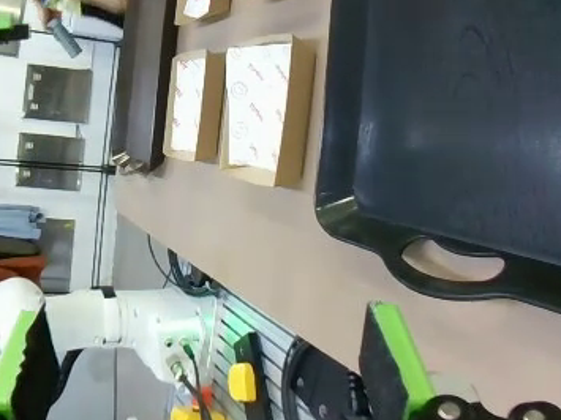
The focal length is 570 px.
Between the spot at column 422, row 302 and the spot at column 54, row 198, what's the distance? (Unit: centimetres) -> Estimated: 393.1 cm.
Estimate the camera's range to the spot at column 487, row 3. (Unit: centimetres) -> The spot at column 487, row 3 sits about 33.7 cm away.
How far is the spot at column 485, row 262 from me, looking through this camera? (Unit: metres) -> The depth is 0.339 m.
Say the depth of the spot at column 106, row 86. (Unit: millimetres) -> Its depth is about 3952 mm.
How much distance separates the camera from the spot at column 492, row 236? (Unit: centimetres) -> 33.6 cm.
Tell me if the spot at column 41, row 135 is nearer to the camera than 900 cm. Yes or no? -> yes
